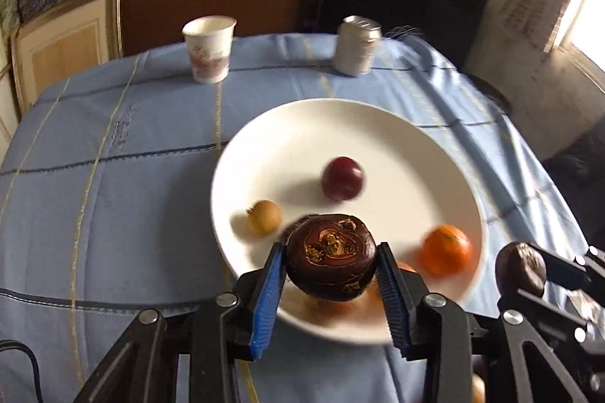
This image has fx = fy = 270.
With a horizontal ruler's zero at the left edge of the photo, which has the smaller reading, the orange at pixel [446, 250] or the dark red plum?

the dark red plum

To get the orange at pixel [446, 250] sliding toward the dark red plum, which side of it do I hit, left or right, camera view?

right

